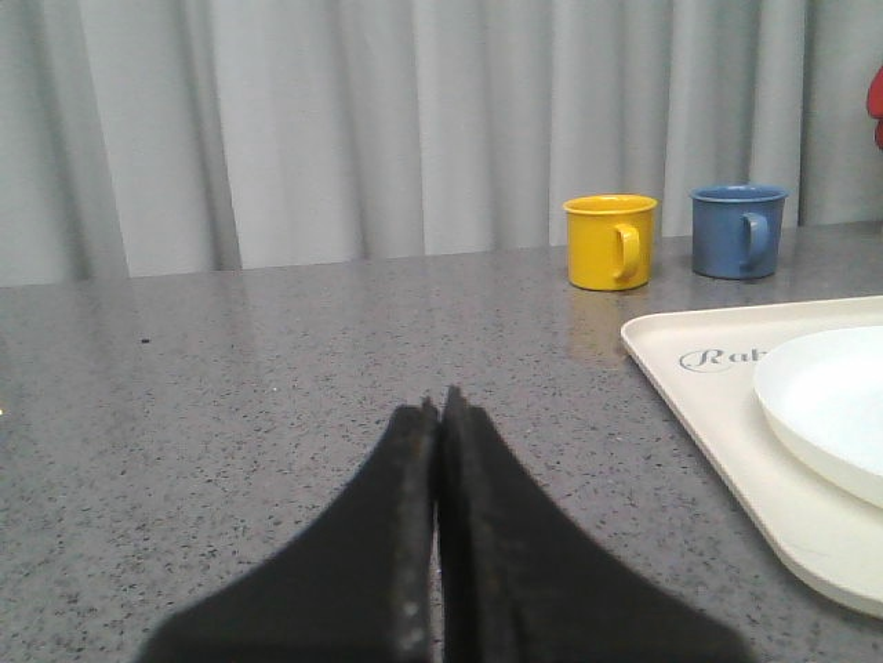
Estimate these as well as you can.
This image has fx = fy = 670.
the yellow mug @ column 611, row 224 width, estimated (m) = 0.066
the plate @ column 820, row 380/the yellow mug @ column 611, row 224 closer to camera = plate
